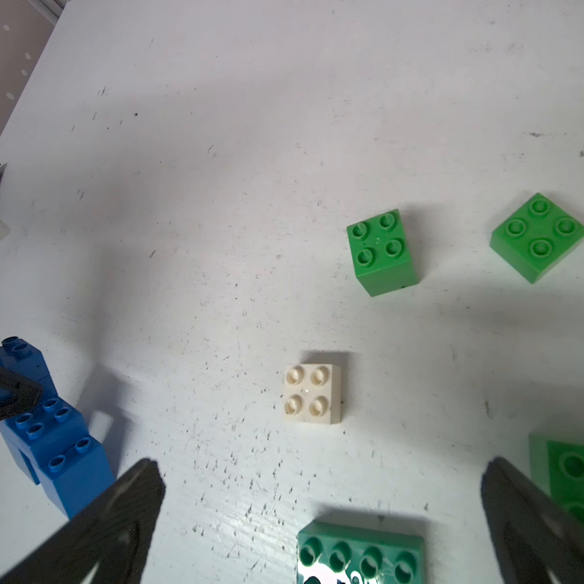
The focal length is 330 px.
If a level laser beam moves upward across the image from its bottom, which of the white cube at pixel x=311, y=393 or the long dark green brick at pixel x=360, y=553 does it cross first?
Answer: the long dark green brick
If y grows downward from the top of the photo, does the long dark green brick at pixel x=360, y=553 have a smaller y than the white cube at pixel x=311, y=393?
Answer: no
